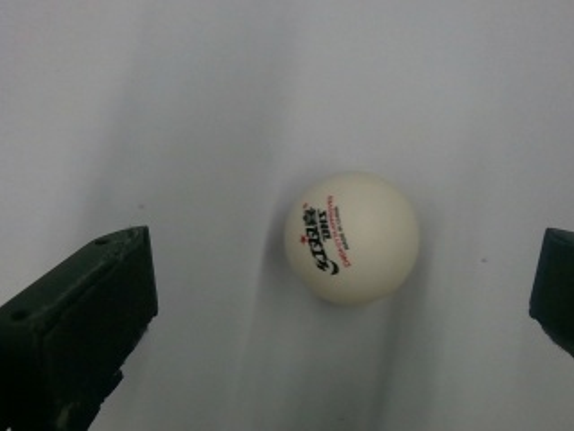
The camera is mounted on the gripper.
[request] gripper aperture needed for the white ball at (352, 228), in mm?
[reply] 38 mm.
